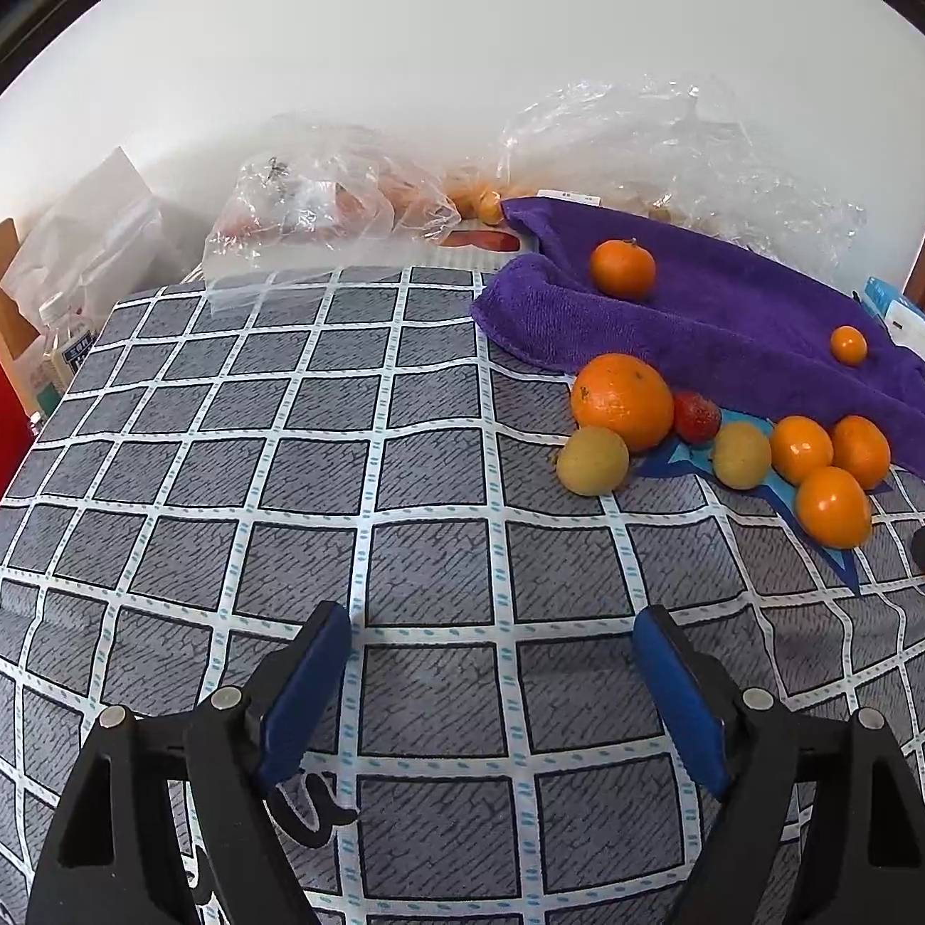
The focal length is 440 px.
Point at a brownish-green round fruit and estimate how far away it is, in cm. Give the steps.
Position in the image: (592, 464)
Edges: (573, 492), (614, 432)
Size in the image = √((614 − 573)² + (492 − 432)²) = 73 px
Real size ≈ 2.5 cm
Distance from the camera = focal length × real size / size in the image = 440 × 2.5 / 73 = 15.1 cm
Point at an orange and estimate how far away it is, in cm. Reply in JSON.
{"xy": [620, 393], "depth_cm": 14.9}
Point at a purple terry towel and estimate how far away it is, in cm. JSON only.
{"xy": [719, 307], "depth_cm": 26.4}
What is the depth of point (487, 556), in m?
0.13
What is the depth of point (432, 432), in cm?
15.9
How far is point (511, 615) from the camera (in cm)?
11.8
